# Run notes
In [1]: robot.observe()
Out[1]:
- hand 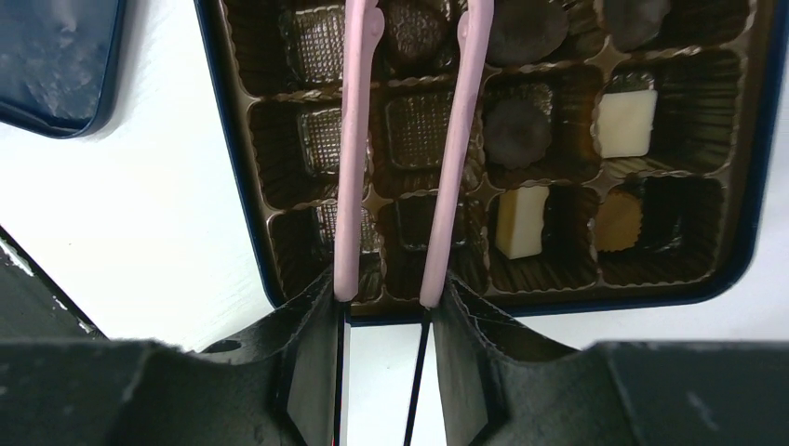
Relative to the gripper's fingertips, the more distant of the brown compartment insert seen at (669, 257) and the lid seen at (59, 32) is the lid.
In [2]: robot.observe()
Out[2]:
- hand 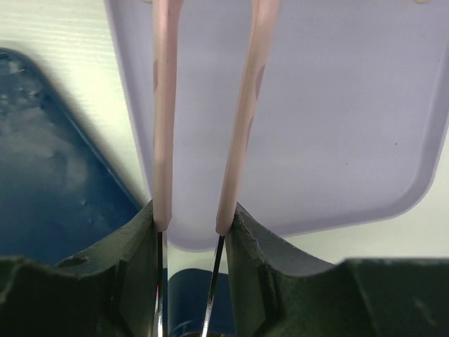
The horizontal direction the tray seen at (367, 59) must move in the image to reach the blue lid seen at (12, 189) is left.
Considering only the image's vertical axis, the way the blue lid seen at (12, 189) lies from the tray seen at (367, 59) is down.
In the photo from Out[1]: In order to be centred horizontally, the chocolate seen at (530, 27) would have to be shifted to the left.
